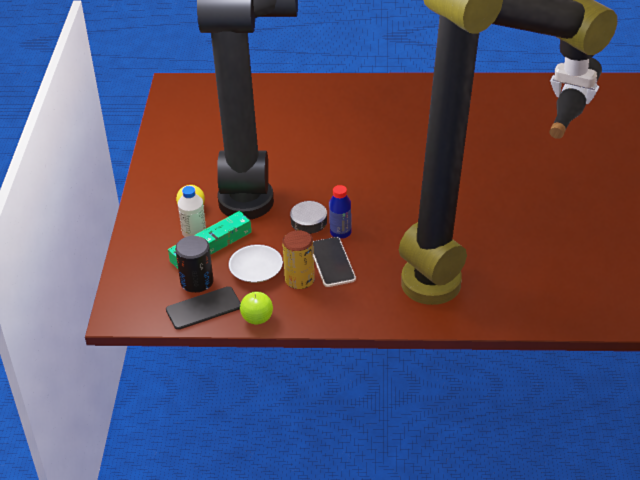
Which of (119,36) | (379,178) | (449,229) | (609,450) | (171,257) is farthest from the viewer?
(119,36)

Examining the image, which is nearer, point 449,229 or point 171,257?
point 449,229

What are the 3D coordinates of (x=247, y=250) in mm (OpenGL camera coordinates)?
(-164, -24, -2658)

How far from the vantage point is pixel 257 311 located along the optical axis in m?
2.466

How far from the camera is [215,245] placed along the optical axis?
2672 mm

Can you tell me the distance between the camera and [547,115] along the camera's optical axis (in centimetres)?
304.1

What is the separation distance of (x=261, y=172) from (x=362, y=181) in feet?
0.949

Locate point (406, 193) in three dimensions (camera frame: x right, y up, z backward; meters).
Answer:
(0.208, 0.112, -2.822)

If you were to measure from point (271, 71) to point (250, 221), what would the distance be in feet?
7.361

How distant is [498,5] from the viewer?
212.7 cm

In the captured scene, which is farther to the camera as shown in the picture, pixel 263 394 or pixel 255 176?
pixel 263 394

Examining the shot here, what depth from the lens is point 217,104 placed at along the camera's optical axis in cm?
312.2

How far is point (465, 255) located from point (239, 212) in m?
0.554

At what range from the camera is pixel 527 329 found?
8.118ft

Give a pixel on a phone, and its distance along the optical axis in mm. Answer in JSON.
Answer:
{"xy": [203, 307], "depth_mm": 2540}

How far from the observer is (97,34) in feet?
16.767

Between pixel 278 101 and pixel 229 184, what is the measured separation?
0.488 metres

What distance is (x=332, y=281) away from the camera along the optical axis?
8.494ft
